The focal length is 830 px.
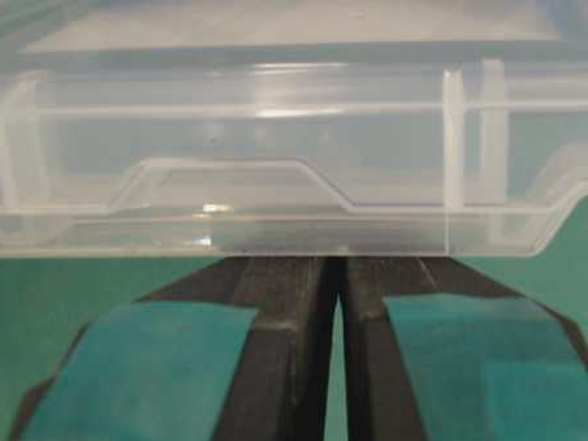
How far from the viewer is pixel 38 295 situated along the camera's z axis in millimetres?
320

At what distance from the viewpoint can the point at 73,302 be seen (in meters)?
0.32

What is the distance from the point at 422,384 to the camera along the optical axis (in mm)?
75

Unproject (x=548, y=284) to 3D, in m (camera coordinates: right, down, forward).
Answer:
(0.088, 0.022, 0.285)

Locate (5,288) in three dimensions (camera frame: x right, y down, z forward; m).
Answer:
(-0.110, 0.026, 0.321)

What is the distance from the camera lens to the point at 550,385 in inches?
2.89

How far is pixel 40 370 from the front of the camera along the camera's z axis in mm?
332

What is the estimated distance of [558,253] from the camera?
28.1 cm

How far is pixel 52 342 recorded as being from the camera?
32.7 centimetres

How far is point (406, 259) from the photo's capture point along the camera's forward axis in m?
0.12

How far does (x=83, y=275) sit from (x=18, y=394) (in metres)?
0.07

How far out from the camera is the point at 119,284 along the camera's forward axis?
0.31 meters

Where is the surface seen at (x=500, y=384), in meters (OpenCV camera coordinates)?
(0.018, 0.015, 0.074)
